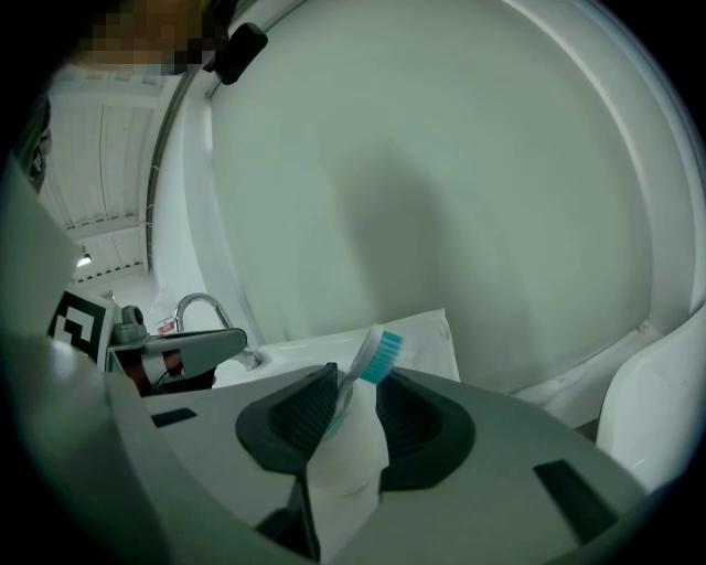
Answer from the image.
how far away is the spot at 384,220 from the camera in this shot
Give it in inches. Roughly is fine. Maybe 14 in.
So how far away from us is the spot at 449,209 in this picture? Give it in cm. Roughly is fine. Roughly 30 cm.
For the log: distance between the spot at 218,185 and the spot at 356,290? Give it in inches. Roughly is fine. Approximately 33 in.
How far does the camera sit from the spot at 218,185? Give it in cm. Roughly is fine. It's roughly 60 cm from the lens.
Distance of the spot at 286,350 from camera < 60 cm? Yes.
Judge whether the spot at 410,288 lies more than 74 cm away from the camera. No.
